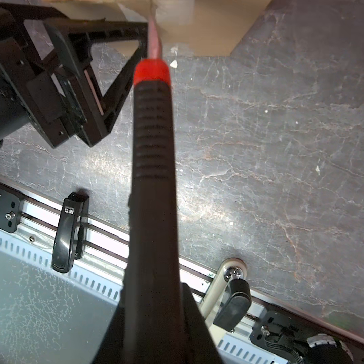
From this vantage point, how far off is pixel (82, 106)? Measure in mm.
Around 124 mm.
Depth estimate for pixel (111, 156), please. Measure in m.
That's 0.314 m.
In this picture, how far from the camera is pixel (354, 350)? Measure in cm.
It's roughly 37.9 cm from the lens.
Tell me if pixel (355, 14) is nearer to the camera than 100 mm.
Nope.
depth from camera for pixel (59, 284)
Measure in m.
0.383 m.
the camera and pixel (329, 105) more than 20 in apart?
Nope.
